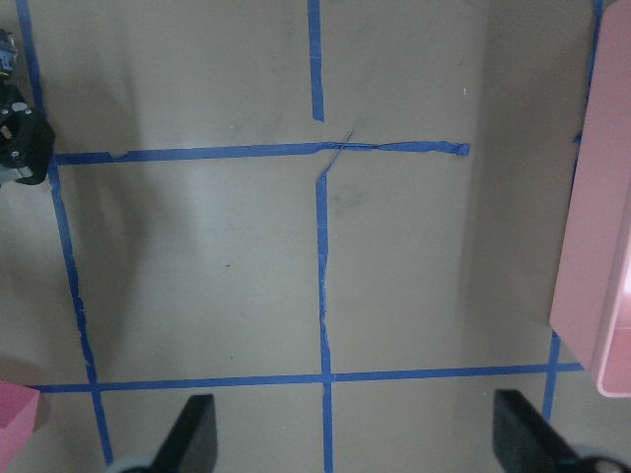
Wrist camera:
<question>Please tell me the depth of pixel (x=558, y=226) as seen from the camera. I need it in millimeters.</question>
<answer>437</answer>
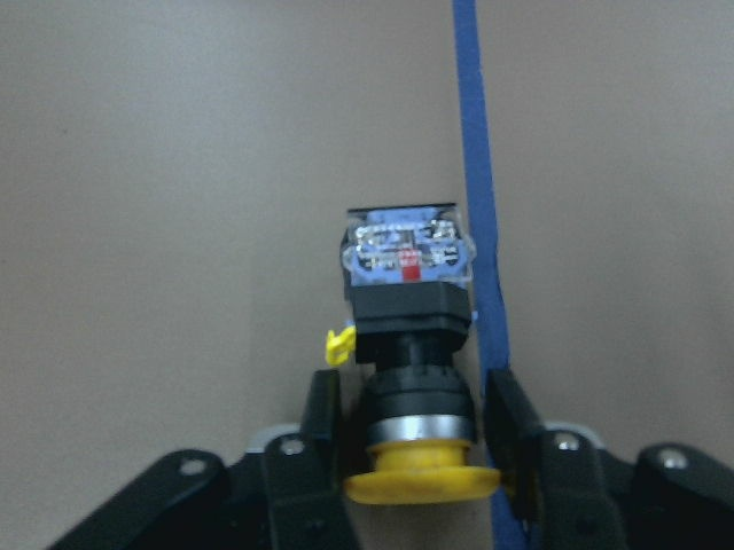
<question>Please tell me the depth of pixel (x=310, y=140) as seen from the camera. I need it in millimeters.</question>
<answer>203</answer>
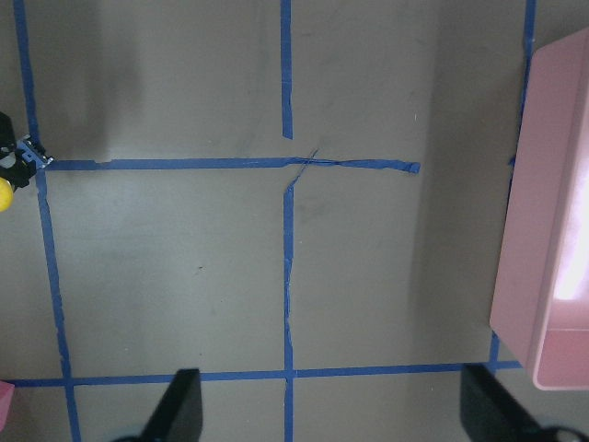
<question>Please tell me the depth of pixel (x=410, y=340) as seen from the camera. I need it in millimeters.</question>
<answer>484</answer>
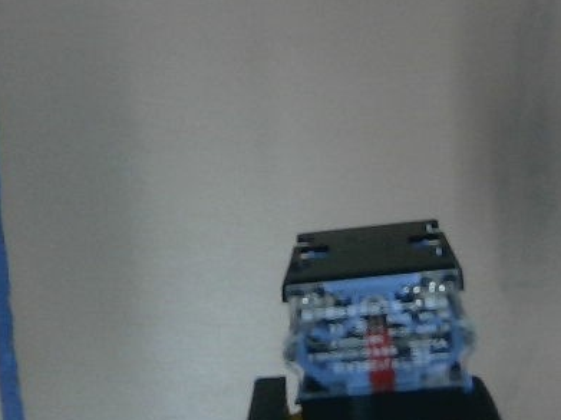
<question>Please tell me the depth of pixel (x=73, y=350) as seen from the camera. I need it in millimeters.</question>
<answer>286</answer>
